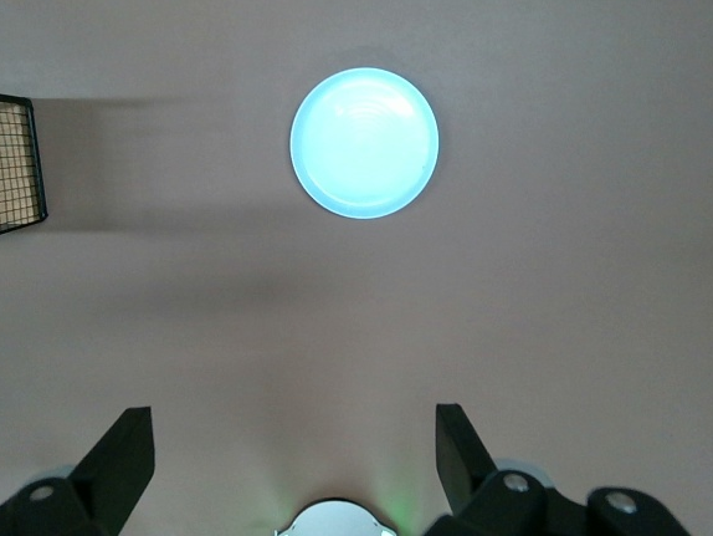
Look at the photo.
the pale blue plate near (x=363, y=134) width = 0.185 meters
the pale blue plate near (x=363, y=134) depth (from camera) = 0.614 meters
